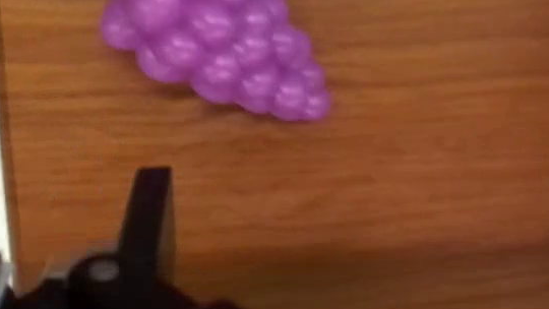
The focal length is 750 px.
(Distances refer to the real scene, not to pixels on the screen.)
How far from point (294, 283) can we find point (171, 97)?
7.0cm

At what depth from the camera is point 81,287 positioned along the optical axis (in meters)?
0.110

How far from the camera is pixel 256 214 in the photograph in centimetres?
23.2

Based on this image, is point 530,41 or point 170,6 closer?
point 170,6

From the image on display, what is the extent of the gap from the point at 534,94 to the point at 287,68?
0.263 feet

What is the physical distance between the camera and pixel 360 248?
23.6 centimetres

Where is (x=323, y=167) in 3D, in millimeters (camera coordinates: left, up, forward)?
(-15, -4, 230)

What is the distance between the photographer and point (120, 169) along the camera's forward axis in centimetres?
22.6

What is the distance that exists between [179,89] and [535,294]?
13.0 centimetres

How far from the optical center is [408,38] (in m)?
0.224

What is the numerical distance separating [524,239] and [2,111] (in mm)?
166

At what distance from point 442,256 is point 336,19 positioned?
82mm

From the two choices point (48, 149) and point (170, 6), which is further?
point (48, 149)

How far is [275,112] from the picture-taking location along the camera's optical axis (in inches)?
8.31

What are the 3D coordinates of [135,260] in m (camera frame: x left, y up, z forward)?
(0.022, -0.017, 0.120)

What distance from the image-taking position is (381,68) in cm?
22.5

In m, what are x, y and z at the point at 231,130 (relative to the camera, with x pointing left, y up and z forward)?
(0.013, 0.007, 0.226)

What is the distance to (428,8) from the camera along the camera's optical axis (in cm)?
22.2

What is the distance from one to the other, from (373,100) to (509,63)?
4.3 centimetres

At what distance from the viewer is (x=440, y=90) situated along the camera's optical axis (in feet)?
0.747

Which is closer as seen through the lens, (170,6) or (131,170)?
(170,6)
